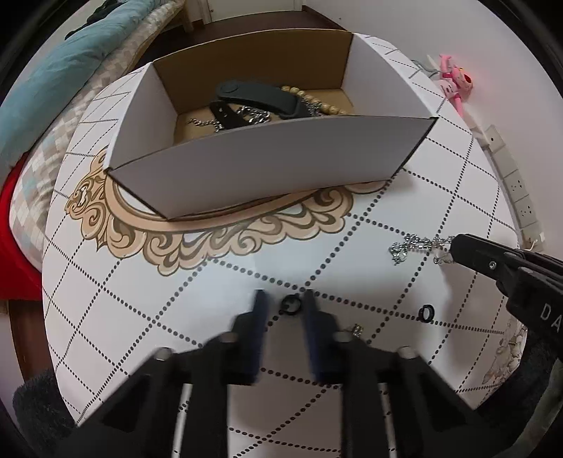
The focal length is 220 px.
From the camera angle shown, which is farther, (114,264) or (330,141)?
(114,264)

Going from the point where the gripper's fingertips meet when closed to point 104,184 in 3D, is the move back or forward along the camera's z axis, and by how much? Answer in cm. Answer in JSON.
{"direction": "forward", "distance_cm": 2.2}

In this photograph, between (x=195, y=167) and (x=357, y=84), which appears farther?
(x=357, y=84)

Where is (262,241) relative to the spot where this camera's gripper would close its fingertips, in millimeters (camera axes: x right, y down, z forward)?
(-13, -33, 6)

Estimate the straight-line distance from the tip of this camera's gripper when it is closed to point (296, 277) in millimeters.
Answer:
15

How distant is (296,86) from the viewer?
6.62 inches

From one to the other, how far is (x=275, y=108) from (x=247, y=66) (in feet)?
0.27

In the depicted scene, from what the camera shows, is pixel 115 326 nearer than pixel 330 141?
No

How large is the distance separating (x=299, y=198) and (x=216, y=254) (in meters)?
0.07

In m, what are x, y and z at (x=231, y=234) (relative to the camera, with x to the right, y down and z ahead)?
(-0.033, -0.003, 0.138)

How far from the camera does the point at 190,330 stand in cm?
12.2

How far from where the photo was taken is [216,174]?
0.345 feet

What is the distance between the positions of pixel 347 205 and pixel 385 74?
10.3cm

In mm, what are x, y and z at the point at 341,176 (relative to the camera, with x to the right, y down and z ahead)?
(39, -41, 135)

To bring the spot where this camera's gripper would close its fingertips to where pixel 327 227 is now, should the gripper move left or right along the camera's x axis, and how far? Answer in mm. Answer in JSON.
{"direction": "right", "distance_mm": 29}

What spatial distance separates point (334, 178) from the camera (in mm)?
136

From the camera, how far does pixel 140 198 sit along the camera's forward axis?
10.5 cm

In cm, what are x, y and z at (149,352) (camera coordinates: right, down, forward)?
(-9.5, 8.0, 11.6)

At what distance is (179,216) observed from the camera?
0.14m

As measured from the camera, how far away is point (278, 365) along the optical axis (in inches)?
4.59

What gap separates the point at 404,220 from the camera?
0.14 metres

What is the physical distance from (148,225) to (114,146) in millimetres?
75

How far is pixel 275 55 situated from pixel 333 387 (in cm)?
25.1

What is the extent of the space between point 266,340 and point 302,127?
0.382 ft

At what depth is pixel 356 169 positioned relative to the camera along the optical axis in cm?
12.8

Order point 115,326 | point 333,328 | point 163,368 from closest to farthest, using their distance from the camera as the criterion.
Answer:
point 163,368 → point 333,328 → point 115,326

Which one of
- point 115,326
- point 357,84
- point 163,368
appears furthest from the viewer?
point 357,84
